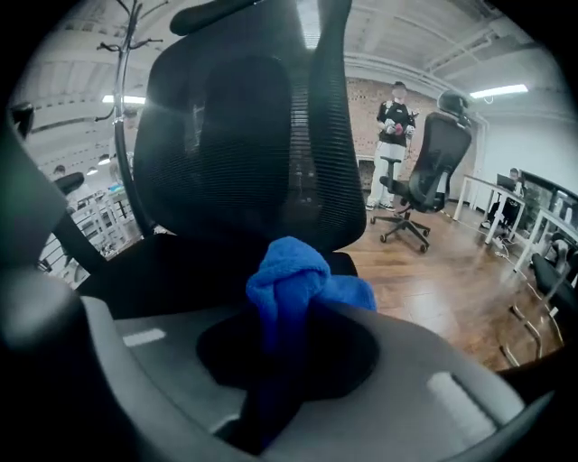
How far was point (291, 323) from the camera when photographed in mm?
81

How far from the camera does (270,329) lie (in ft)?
0.26

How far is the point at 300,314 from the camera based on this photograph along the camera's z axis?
8.2 cm
